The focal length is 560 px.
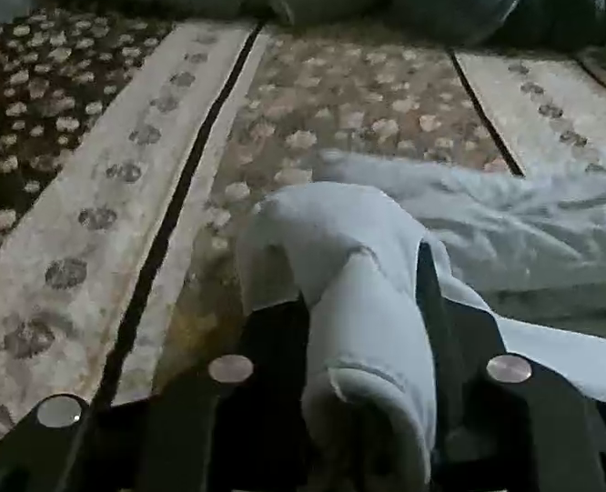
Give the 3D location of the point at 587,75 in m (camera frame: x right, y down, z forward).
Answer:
(0.597, -0.340, 1.033)

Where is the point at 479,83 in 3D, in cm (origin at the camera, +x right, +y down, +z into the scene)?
(32.6, -29.7, 97.5)

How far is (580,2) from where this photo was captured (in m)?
1.087

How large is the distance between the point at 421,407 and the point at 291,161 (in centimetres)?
66.2

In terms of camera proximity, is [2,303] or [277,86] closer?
[2,303]

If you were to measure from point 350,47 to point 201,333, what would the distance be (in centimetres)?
79.9

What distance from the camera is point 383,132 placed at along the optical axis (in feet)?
2.598

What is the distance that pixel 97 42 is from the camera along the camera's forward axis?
3.499 ft

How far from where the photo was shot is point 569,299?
0.370 meters

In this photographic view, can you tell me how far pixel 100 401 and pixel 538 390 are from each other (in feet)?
1.314

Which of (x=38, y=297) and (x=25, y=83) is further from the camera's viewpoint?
(x=25, y=83)

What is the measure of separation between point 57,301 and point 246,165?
31.3cm

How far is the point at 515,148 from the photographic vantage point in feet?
2.522

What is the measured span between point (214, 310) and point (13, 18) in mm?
1063

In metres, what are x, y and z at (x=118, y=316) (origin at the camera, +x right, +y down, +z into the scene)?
(-0.166, 0.069, 0.491)

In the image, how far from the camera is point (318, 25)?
1.231m

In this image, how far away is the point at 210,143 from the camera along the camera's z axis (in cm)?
76.1

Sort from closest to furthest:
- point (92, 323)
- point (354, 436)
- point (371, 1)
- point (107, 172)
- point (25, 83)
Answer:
point (354, 436)
point (92, 323)
point (107, 172)
point (25, 83)
point (371, 1)

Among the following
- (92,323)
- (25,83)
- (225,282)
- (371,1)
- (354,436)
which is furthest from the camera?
(371,1)

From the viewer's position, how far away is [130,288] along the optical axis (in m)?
0.521

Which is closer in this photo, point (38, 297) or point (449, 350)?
point (449, 350)

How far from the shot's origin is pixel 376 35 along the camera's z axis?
116.9cm
